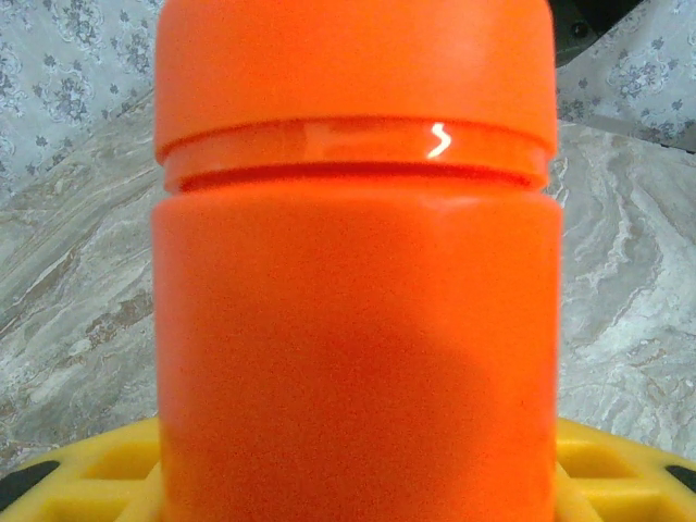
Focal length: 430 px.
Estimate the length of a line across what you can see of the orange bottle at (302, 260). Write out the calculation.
Real size ~ 5.4 cm
Edges: (154, 260), (559, 260)
Size in the image = 559 - 154 = 405 px
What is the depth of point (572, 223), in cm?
43.5
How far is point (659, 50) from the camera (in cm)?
50.6
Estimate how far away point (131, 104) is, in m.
0.571
